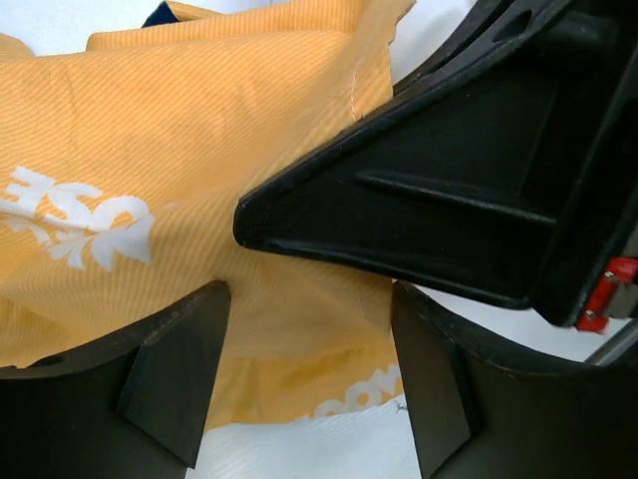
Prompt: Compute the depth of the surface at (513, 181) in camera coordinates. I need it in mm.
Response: About 102 mm.

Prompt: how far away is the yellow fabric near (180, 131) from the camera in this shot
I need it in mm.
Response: 187 mm.

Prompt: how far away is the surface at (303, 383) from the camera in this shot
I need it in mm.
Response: Estimated at 281 mm.

